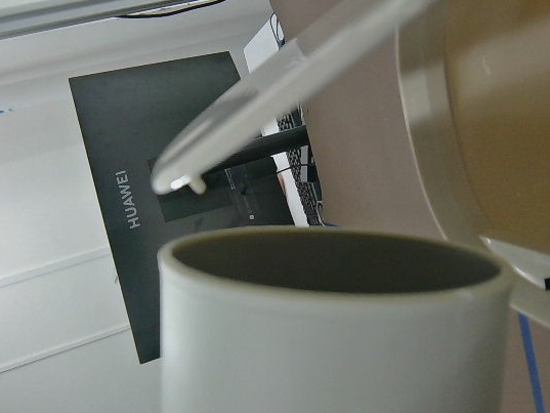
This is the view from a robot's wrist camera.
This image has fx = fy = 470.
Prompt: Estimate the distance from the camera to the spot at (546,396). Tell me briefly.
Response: It's roughly 37.5 cm from the lens.

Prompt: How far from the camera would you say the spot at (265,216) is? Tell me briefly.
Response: 85.2 cm, roughly.

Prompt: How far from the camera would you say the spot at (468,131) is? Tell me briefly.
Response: Roughly 18.7 cm.

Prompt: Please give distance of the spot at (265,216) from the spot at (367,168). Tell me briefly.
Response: Roughly 32.0 cm.

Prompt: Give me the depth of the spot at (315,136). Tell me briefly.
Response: It's about 70.2 cm away.

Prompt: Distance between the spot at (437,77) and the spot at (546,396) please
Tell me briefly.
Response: Estimated: 31.5 cm.

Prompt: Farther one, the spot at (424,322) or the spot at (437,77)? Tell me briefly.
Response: That would be the spot at (437,77).

